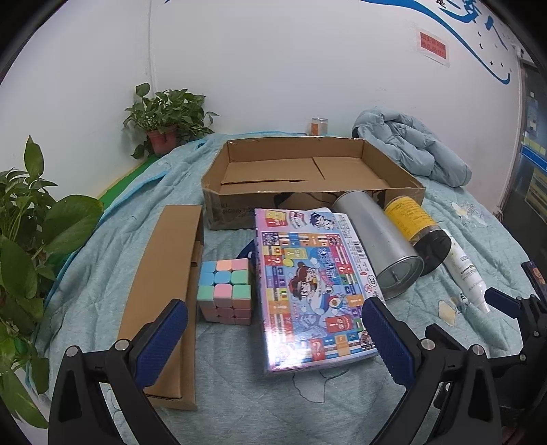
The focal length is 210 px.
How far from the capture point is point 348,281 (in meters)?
0.205

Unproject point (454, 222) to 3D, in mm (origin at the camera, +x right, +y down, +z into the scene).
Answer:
(425, -36, 357)

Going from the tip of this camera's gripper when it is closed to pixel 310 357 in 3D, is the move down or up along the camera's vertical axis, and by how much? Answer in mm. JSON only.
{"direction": "down", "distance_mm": 63}

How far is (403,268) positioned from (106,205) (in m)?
0.800

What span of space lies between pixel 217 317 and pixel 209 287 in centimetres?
3.8

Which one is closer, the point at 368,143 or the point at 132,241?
the point at 132,241

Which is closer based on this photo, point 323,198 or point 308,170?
point 323,198

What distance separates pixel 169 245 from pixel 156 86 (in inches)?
43.85

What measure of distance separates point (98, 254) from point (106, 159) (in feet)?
1.877

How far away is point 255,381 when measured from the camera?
0.177 m

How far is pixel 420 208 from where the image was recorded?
27.0 cm

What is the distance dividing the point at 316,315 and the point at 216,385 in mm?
126

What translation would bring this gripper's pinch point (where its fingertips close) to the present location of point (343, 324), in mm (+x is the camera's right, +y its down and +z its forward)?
(64, 44, 42)

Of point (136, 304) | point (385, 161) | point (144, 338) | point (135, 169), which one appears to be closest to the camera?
point (144, 338)

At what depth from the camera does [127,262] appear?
308mm

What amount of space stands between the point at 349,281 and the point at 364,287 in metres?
0.018

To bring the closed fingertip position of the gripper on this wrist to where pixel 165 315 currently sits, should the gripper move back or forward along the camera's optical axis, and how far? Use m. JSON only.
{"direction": "back", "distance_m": 0.046}

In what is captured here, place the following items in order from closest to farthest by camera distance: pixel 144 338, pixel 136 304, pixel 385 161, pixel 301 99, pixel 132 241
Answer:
pixel 144 338 → pixel 136 304 → pixel 132 241 → pixel 385 161 → pixel 301 99

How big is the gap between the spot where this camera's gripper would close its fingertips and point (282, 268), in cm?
7.8

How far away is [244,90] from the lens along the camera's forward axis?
0.864 meters

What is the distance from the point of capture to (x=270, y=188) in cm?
48.4

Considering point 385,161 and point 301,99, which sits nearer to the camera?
point 385,161

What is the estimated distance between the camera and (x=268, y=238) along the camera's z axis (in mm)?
230

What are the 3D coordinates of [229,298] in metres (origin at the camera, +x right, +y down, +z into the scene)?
(-0.044, 0.061, 0.205)

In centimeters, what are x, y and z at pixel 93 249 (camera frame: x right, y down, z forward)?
(-34.4, 2.2, 29.3)

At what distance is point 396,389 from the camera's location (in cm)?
15.1

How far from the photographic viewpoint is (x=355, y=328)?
170 mm
